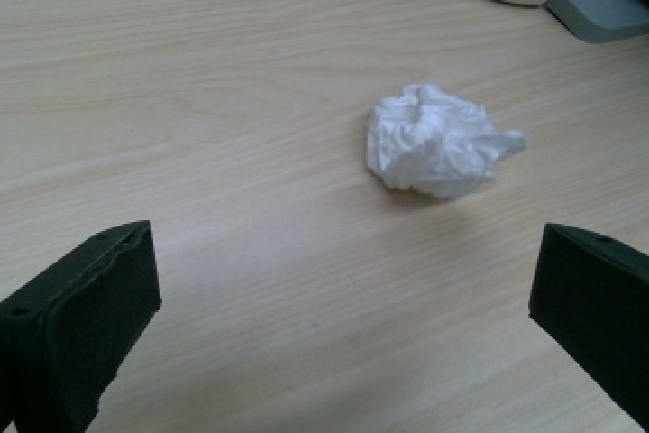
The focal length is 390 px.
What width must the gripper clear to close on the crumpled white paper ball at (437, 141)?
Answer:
~50 mm
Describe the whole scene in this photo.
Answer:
A crumpled white piece of paper or tissue rests on a light wood-grain surface. Two dark gripper fingers reach in from the left and right edges. Parts of a grey object and a pale object are cut off at the top right.
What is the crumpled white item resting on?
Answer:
It is resting on a light wood-grain surface.
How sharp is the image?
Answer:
Slightly soft and grainy
